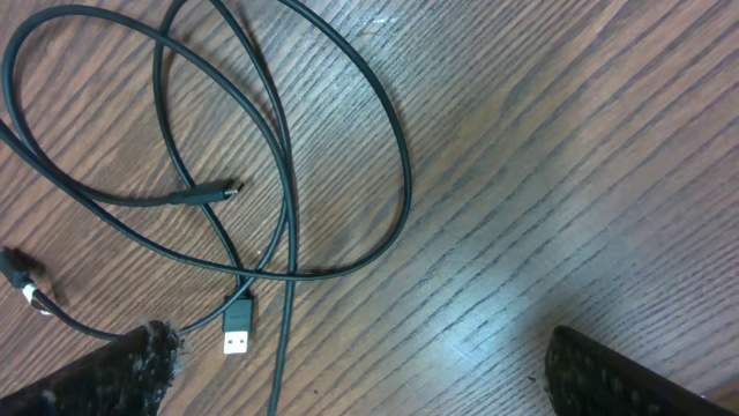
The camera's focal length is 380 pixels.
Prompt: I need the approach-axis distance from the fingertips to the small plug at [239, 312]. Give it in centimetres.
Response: 8.7

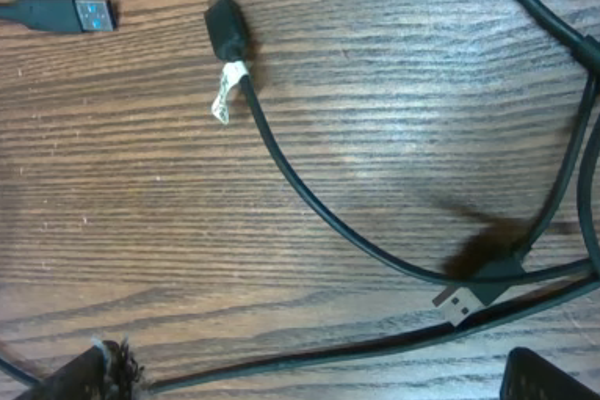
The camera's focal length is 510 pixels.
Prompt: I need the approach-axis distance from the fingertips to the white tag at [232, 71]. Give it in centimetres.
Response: 10.1

